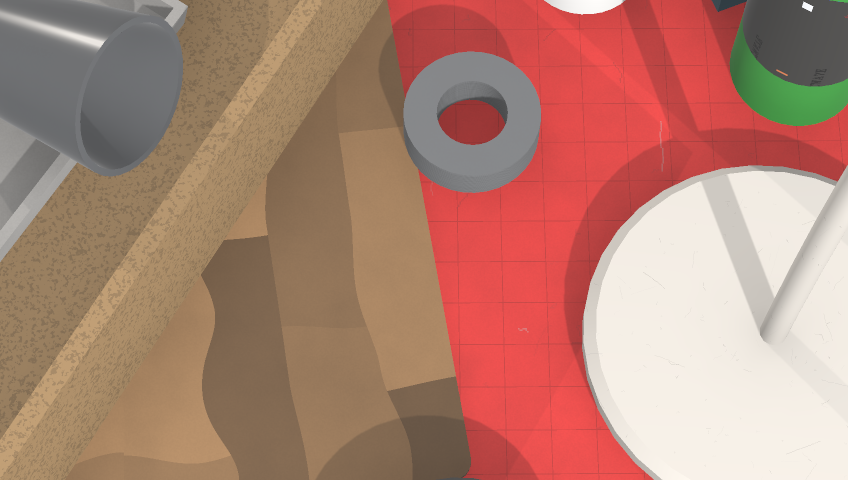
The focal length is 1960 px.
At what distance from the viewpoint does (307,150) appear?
895mm

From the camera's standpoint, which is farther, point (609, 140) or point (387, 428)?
point (609, 140)

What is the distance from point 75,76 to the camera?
0.771m

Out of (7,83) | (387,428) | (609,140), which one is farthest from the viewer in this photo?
(609,140)

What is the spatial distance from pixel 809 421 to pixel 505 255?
0.152 metres

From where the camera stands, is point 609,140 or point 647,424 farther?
point 609,140

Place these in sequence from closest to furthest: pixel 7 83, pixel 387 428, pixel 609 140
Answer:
pixel 7 83 → pixel 387 428 → pixel 609 140

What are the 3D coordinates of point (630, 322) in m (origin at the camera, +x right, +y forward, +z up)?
(0.089, 0.846, -0.036)

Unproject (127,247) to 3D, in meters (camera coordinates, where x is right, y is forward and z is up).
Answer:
(-0.132, 0.875, -0.003)

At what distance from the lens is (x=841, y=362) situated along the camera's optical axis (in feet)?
2.755

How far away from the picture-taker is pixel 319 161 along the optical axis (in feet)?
2.928

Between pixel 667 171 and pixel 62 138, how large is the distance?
278mm

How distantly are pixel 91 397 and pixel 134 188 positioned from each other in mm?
114

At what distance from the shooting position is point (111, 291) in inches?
31.10

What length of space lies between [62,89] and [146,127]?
0.061m

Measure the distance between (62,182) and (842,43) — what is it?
1.148 ft

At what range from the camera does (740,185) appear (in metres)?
0.871

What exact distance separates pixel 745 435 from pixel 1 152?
1.113 ft

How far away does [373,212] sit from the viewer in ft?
2.897

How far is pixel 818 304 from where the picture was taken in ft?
2.788

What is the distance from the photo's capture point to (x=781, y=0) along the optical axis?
818 mm

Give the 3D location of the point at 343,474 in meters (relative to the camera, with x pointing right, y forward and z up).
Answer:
(-0.034, 0.836, -0.100)
